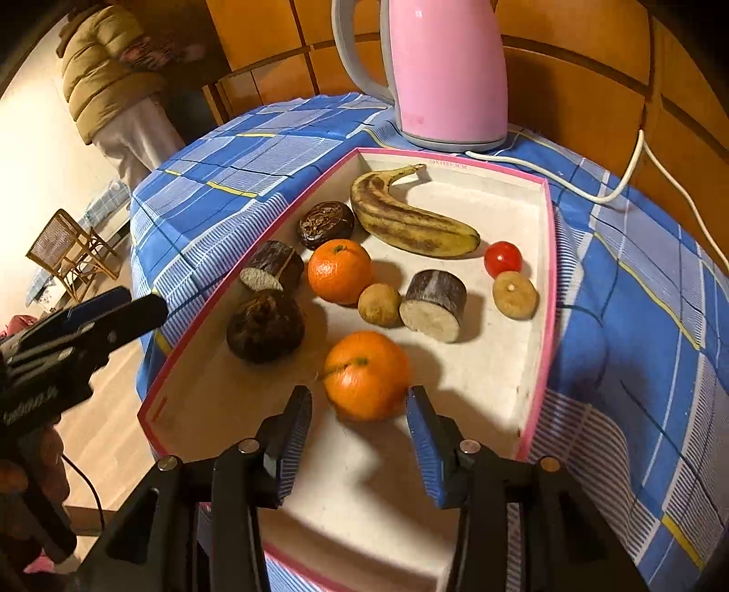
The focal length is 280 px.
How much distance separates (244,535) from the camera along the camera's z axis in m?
0.043

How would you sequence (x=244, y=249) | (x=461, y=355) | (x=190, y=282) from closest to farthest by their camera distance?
(x=461, y=355), (x=190, y=282), (x=244, y=249)

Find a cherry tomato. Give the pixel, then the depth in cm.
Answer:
(502, 258), 14.9 cm

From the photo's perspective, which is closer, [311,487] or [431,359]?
[311,487]

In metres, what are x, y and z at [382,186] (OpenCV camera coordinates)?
(0.019, -0.104, 0.205)

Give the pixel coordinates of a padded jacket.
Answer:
(105,68)

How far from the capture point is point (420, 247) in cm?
17.4

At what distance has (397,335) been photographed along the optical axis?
15.6cm

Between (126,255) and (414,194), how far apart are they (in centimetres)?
207.0

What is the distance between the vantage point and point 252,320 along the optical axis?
0.145 m

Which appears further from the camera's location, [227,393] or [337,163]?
[337,163]

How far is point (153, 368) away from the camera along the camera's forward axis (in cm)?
15.8

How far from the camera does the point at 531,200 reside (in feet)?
0.624

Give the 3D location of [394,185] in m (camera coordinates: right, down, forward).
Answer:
(0.033, -0.124, 0.240)

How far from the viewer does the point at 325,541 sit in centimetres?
10.2

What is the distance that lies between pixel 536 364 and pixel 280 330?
0.433ft

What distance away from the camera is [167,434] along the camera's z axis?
0.133m

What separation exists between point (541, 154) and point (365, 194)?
250 mm

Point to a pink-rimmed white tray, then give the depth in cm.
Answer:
(549, 273), 13.3 cm

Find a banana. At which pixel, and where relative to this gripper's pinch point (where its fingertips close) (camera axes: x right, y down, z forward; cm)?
(410, 219), offset (3.2, -10.0, 4.1)

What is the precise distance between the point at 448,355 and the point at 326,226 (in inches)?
4.66

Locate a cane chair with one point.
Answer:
(68,255)
